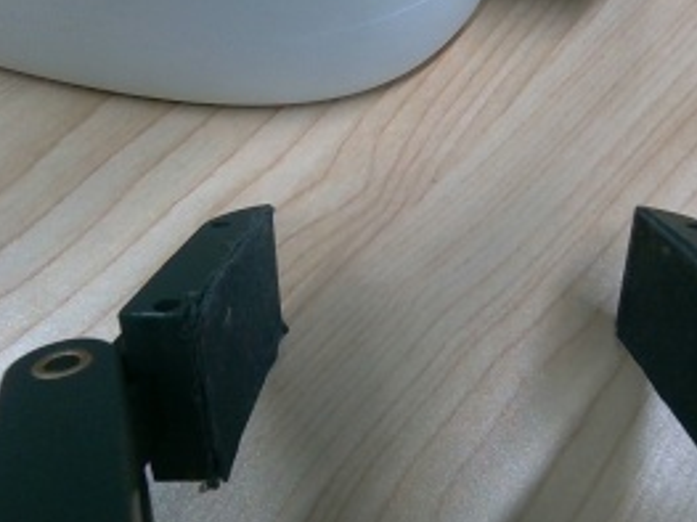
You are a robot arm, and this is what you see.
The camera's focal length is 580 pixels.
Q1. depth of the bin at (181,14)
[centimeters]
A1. 11.0 cm

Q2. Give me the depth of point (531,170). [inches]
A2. 4.6 in

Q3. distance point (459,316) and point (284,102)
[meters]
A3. 0.060 m

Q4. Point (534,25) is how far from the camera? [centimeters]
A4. 13.6 cm

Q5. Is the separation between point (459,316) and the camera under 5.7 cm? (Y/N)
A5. N

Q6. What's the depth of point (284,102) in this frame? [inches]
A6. 5.0 in

